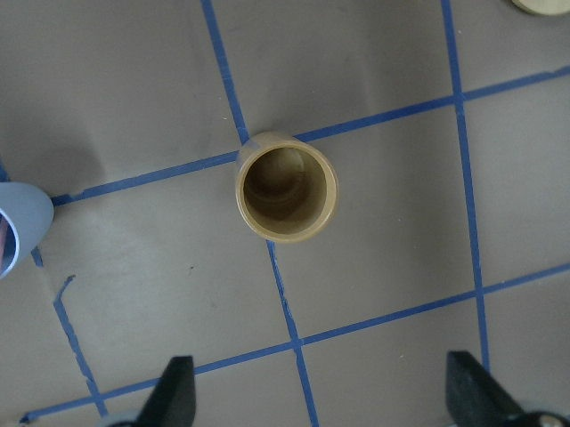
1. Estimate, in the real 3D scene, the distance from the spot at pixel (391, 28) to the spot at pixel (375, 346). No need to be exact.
Straight line: 37 centimeters.
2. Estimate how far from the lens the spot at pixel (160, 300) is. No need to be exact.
Somewhere near 47 centimeters.
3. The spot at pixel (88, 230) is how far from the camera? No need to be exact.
Estimated at 44 centimeters.
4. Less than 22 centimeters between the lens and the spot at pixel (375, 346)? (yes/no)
no
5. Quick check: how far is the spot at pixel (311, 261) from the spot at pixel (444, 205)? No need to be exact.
Best guess: 17 centimeters.
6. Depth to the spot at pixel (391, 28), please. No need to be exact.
I'd say 42 centimeters.
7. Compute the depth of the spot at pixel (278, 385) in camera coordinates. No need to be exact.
Looks like 52 centimeters.
